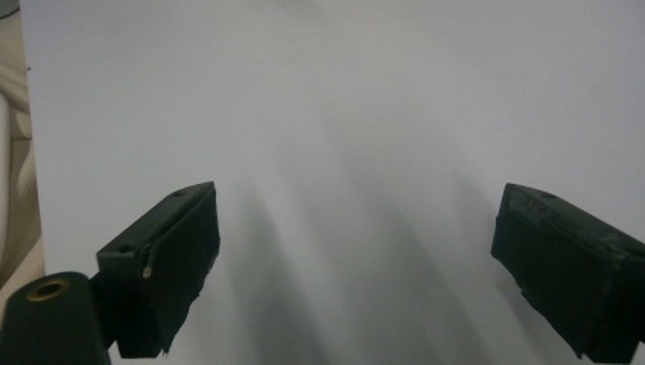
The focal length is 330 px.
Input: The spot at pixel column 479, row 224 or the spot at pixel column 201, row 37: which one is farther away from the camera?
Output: the spot at pixel column 201, row 37
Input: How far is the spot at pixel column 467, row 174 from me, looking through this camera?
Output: 14 centimeters
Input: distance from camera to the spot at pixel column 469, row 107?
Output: 16 centimeters
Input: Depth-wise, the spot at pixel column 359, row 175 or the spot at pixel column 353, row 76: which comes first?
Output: the spot at pixel column 359, row 175
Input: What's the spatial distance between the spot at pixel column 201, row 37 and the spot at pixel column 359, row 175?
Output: 12 centimeters
